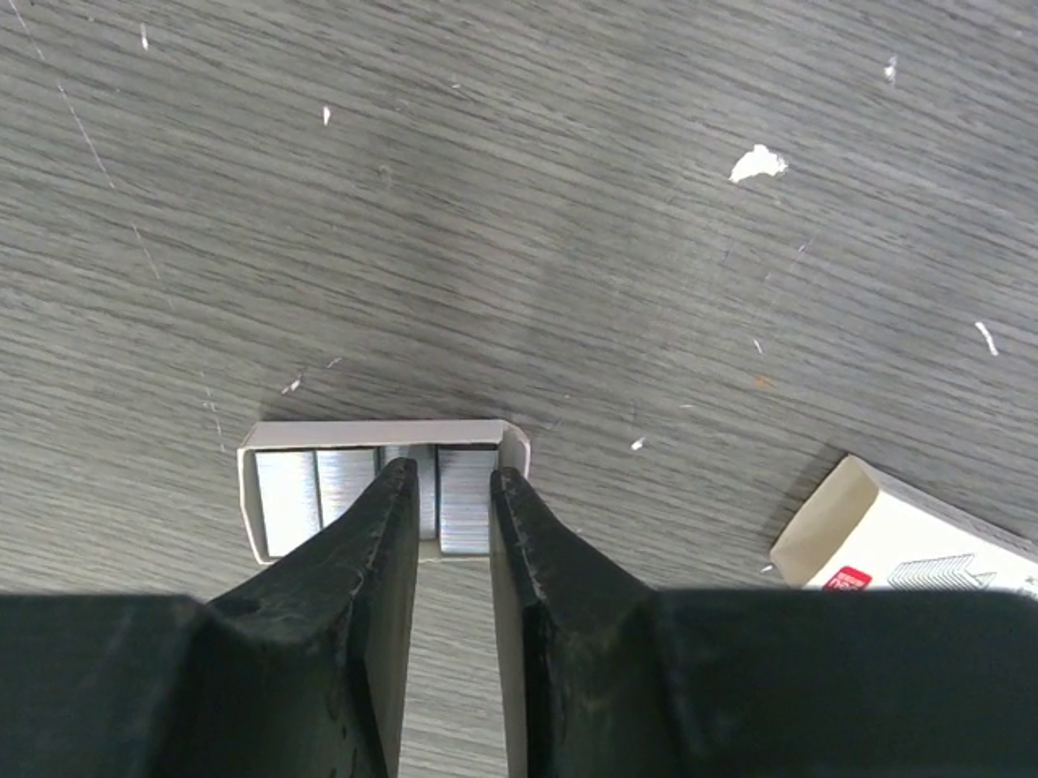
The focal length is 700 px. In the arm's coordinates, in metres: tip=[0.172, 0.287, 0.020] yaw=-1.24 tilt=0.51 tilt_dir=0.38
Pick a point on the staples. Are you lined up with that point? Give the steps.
Staples: pixel (289, 495)
Where the gripper would land: (452, 469)
Error right in the picture ≈ -0.036 m
Error up in the picture ≈ -0.006 m
Picture right, in the arm's axes = (cos(yaw), sin(yaw)) = (cos(-1.24), sin(-1.24)) = (0.325, -0.946)
Picture up, in the arm's axes = (-sin(yaw), cos(yaw)) = (0.946, 0.325)
Move = error right × picture right + error up × picture up = -0.036 × (0.325, -0.946) + (-0.006) × (0.946, 0.325) = (-0.017, 0.032) m
New position = tip + move = (0.172, 0.287) + (-0.017, 0.032) = (0.155, 0.319) m
Distance to move = √((-0.017)² + 0.032²) = 0.036 m
Lined up (within 0.02 m)? 0.036 ≥ 0.02, so no
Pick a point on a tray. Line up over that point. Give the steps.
Tray: pixel (370, 433)
Where the gripper would land: (452, 469)
Error right in the picture ≈ -0.017 m
Error up in the picture ≈ 0.008 m
Picture right, in the arm's axes = (cos(yaw), sin(yaw)) = (cos(-1.24), sin(-1.24)) = (0.325, -0.946)
Picture up, in the arm's axes = (-sin(yaw), cos(yaw)) = (0.946, 0.325)
Move = error right × picture right + error up × picture up = -0.017 × (0.325, -0.946) + 0.008 × (0.946, 0.325) = (0.002, 0.019) m
New position = tip + move = (0.172, 0.287) + (0.002, 0.019) = (0.174, 0.306) m
Distance to move = √(0.002² + 0.019²) = 0.019 m
Lined up already (within 0.02 m)? 0.019 < 0.02, so yes
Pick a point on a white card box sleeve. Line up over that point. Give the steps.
White card box sleeve: pixel (905, 543)
Where the gripper would land: (452, 469)
Error right in the picture ≈ 0.098 m
Error up in the picture ≈ -0.011 m
Picture right, in the arm's axes = (cos(yaw), sin(yaw)) = (cos(-1.24), sin(-1.24)) = (0.325, -0.946)
Picture up, in the arm's axes = (-sin(yaw), cos(yaw)) = (0.946, 0.325)
Move = error right × picture right + error up × picture up = 0.098 × (0.325, -0.946) + (-0.011) × (0.946, 0.325) = (0.021, -0.096) m
New position = tip + move = (0.172, 0.287) + (0.021, -0.096) = (0.193, 0.191) m
Distance to move = √(0.021² + (-0.096)²) = 0.098 m
Lined up already (within 0.02 m)? 0.098 ≥ 0.02, so no
